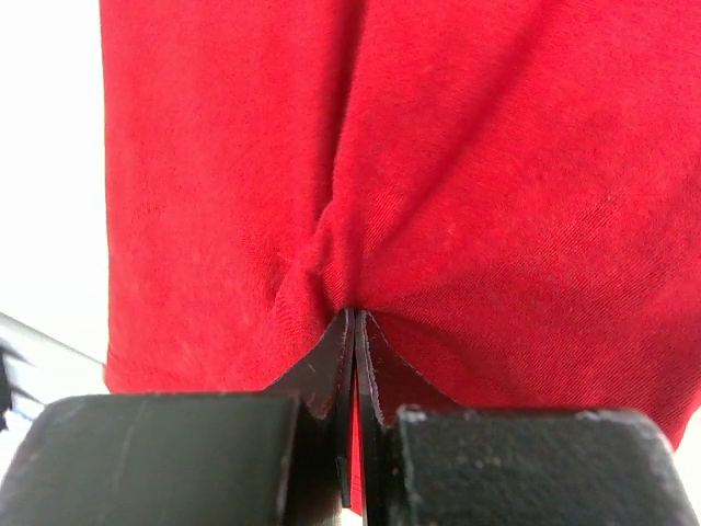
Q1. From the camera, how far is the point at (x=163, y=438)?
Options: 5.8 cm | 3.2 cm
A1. 3.2 cm

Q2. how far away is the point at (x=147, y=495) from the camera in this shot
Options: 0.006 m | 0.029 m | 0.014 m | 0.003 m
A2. 0.029 m

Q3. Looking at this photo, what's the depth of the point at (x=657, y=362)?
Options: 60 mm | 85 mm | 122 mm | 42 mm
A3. 122 mm

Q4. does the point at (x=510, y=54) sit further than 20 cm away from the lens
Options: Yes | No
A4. No

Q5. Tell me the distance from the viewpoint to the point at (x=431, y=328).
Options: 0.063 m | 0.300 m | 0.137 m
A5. 0.137 m

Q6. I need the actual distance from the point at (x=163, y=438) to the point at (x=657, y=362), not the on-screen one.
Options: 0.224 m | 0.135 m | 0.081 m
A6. 0.135 m

